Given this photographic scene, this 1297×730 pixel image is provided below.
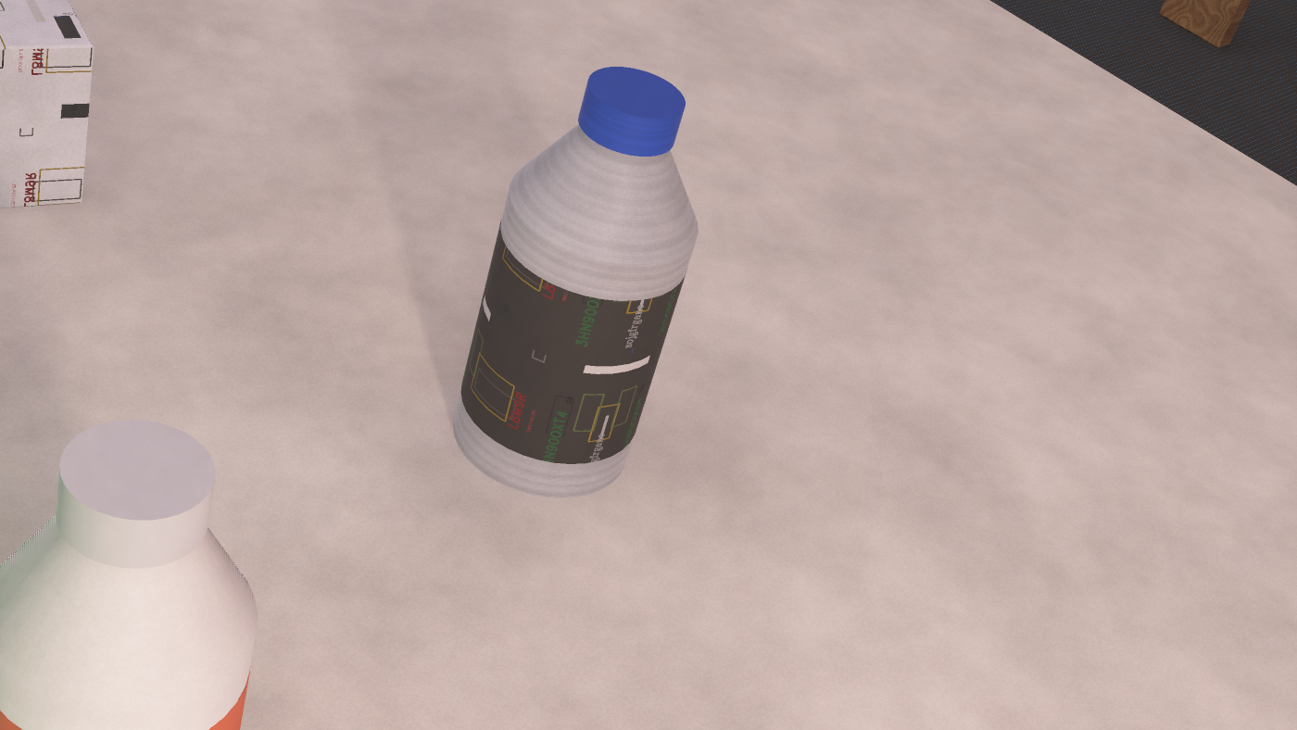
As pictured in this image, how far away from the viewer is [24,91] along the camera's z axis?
2.029ft

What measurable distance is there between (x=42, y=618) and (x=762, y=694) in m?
0.25

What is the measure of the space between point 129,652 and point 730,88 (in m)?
0.55

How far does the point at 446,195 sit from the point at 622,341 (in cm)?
19.0

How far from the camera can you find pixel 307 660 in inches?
20.15

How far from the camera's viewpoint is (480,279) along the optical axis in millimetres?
683

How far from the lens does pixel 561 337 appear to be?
0.56 m

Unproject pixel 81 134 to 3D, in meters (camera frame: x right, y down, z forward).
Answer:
(-0.200, -0.081, 0.640)

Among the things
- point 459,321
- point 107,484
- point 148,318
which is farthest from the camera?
point 459,321

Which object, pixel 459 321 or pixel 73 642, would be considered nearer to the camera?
pixel 73 642

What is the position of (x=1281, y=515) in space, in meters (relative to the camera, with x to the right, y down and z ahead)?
(0.242, 0.058, 0.692)

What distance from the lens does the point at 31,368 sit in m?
0.58

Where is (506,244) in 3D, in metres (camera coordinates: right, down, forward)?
(-0.044, -0.037, 0.557)

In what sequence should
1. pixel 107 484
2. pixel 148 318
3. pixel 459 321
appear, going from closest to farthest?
pixel 107 484
pixel 148 318
pixel 459 321

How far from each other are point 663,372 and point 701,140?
0.599 feet

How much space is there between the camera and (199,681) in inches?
14.57

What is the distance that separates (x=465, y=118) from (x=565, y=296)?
0.25 metres

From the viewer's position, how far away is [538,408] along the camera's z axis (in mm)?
572

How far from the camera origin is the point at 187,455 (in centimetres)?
36.7

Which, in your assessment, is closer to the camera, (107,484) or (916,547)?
(107,484)

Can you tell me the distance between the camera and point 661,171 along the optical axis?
543 millimetres

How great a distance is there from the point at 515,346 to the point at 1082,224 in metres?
0.37
